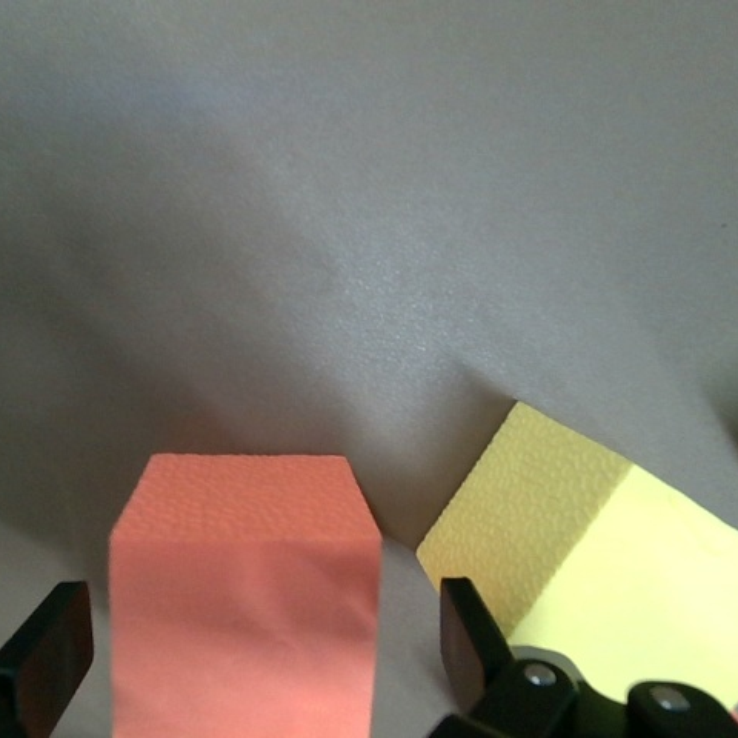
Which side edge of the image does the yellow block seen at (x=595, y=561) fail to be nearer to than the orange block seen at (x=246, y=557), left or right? Left.
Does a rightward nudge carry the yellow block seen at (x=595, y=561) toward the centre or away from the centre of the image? Away from the centre.
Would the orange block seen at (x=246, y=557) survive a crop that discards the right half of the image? Yes.
